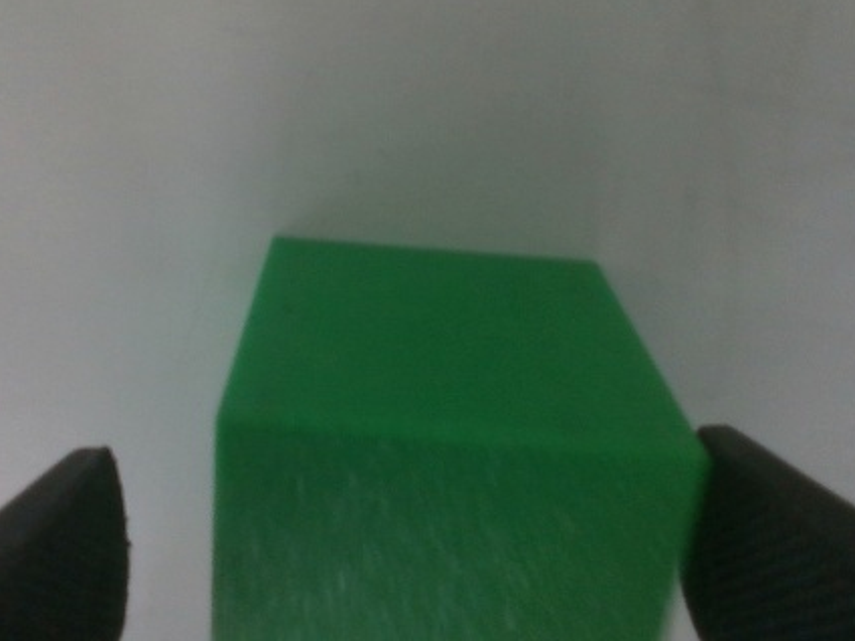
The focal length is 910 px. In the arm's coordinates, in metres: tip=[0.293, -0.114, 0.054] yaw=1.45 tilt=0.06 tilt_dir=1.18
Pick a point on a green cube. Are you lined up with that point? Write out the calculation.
Green cube: at (452, 442)
Spot straight below the gripper: (410, 516)
Error right in the picture: about 0.004 m
Error up in the picture: about 0.021 m
Picture right, in the arm's axes = (cos(yaw), sin(yaw)) = (cos(1.45), sin(1.45)) = (0.121, 0.993)
Picture up, in the arm's axes = (-sin(yaw), cos(yaw)) = (-0.993, 0.121)
Move = error right * picture right + error up * picture up = 0.004 * (0.121, 0.993) + 0.021 * (-0.993, 0.121) = (-0.020, 0.007) m
Goal = tip + move = (0.293, -0.114) + (-0.020, 0.007) = (0.273, -0.107) m
Distance to move = sqrt((-0.020)^2 + 0.007^2) = 0.021 m
Lined up (within 0.02 m)? 0.021 >= 0.02, so no
